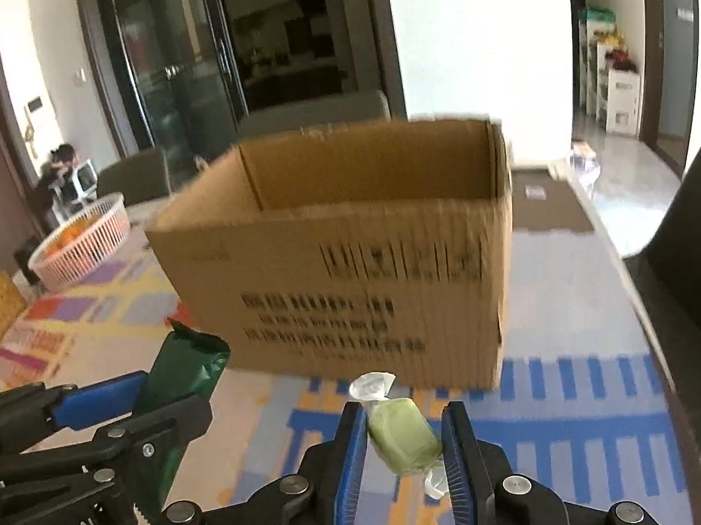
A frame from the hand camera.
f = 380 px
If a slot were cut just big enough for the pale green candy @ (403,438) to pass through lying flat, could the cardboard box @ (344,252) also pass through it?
no
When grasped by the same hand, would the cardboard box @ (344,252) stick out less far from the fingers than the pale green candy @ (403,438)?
no
